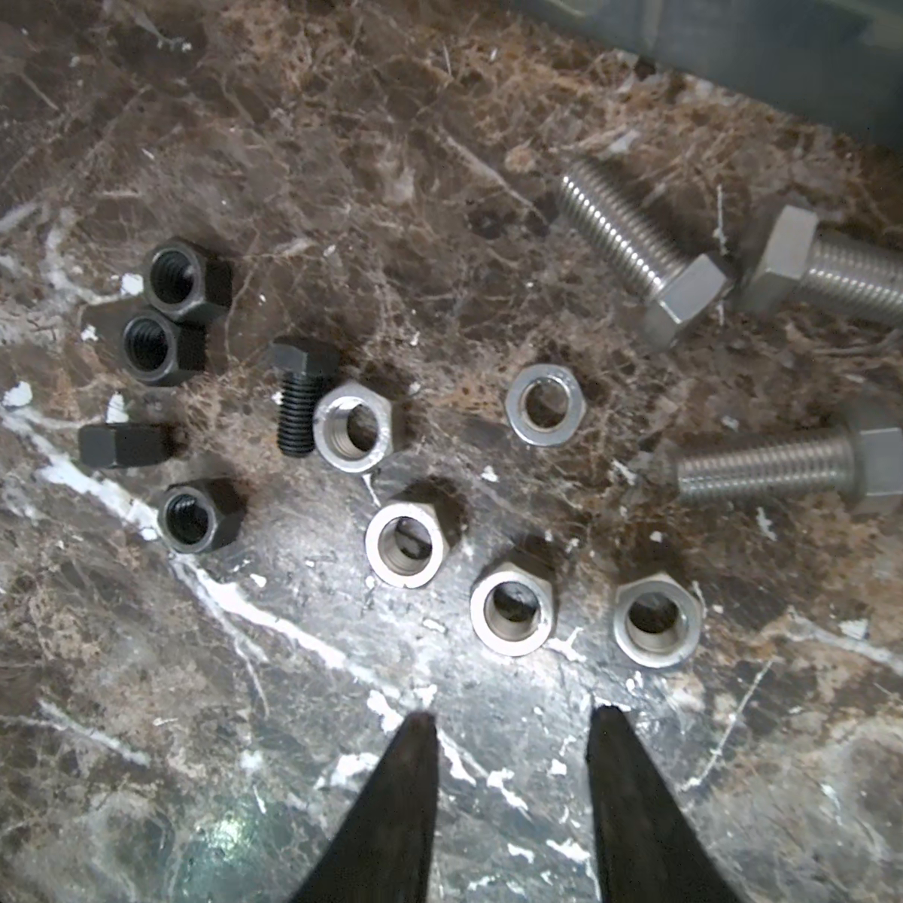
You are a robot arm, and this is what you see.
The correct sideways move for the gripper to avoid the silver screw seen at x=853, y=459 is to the left.
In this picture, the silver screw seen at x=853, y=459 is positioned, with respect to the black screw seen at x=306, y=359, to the right.
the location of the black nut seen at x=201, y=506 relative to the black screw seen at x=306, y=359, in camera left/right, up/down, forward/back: 4.5 centimetres left, 4.0 centimetres down and 2.6 centimetres forward
